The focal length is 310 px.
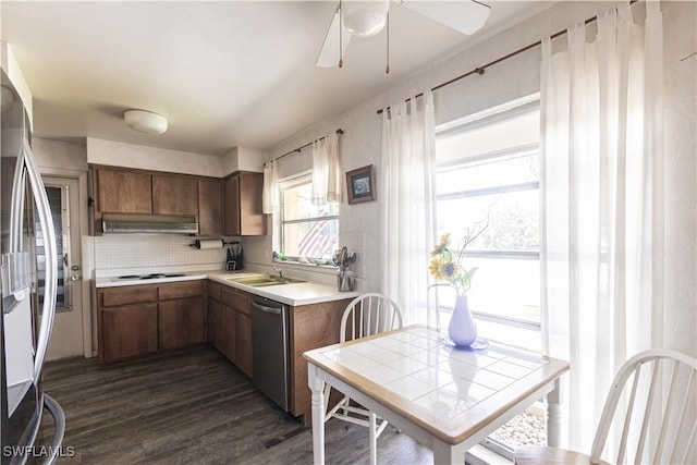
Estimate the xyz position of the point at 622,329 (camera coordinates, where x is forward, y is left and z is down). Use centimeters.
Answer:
(123, -108, 38)

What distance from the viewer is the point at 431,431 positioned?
883 mm

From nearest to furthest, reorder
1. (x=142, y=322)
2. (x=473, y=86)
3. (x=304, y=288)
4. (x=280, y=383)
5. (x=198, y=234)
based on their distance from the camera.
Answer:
1. (x=473, y=86)
2. (x=280, y=383)
3. (x=304, y=288)
4. (x=142, y=322)
5. (x=198, y=234)

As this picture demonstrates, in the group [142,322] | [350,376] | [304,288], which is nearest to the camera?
[350,376]

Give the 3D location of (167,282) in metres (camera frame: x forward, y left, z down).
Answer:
(3.43, 2.00, 0.55)

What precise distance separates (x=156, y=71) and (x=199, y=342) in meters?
2.87

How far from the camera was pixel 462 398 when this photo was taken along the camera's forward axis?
104 cm

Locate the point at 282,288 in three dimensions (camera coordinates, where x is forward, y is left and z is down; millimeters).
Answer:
(2682, 567, 478)

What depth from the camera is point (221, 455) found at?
6.11ft

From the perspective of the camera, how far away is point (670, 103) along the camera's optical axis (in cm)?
117

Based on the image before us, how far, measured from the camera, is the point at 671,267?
116 centimetres

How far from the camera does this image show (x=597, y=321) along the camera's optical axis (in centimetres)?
129

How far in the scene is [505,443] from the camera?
5.80 feet

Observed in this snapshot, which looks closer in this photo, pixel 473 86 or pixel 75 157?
pixel 473 86

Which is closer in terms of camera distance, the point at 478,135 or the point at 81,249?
the point at 478,135

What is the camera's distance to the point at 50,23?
59.9 inches

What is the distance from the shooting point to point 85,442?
6.53ft

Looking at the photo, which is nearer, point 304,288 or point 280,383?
point 280,383

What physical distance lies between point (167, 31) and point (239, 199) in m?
2.23

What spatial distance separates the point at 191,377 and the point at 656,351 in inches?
129

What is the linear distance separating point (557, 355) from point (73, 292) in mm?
4498

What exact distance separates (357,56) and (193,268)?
3.47 meters

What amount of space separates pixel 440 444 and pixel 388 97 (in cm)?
212
